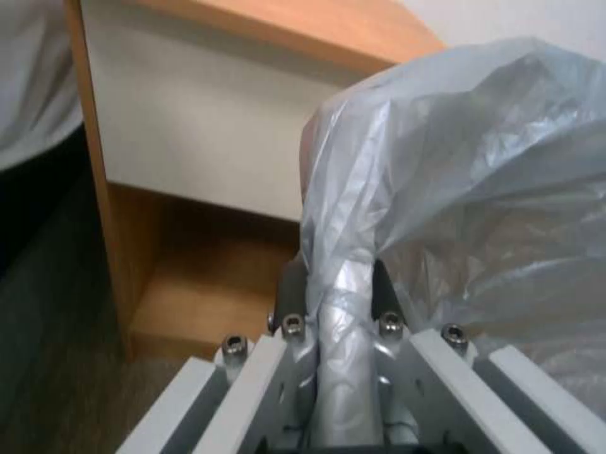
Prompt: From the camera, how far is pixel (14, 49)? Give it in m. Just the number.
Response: 0.270

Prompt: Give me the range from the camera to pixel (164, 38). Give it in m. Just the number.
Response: 0.277

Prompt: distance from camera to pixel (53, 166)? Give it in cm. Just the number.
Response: 42.5

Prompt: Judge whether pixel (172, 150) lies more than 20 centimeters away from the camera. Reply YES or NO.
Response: YES

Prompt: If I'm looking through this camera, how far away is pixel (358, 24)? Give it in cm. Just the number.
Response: 34.1

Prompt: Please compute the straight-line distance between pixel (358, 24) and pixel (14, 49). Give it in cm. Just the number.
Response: 33.1

